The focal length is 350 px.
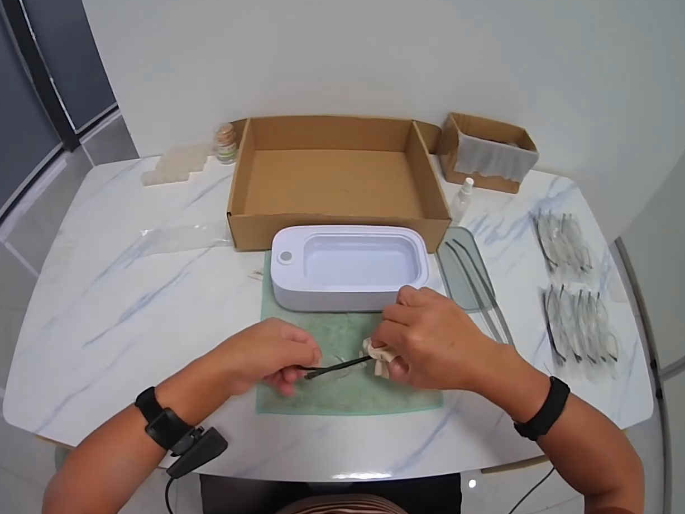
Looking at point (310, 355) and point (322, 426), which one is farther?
point (322, 426)

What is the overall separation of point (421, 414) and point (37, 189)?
110.36 inches

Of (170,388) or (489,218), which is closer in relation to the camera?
(170,388)

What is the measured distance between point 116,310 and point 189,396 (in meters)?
0.265

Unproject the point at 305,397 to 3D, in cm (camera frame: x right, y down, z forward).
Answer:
(-4.4, 17.7, 40.9)

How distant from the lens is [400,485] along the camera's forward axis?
460 mm

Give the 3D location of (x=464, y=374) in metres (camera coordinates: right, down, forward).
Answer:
(0.121, 0.110, 0.306)

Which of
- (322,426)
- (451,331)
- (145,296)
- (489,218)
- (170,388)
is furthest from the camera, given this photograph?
(489,218)

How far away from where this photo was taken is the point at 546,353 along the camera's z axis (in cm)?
47.4

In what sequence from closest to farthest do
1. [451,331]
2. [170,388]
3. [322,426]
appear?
1. [170,388]
2. [451,331]
3. [322,426]

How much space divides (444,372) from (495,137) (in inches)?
20.77

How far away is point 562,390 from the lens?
274 millimetres

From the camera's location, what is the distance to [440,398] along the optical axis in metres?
0.420

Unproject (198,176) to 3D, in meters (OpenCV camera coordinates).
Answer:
(-0.280, -0.165, 0.628)

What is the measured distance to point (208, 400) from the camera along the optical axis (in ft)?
0.977

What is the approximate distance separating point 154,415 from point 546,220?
28.14 inches

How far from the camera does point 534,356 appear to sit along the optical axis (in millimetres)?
472

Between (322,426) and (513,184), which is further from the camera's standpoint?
(513,184)

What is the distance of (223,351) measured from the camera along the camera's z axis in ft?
1.033

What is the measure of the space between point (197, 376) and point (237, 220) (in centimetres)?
23.6

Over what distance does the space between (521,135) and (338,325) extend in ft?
1.781

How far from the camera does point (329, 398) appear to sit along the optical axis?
0.409 meters

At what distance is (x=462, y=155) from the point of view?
1.927 feet
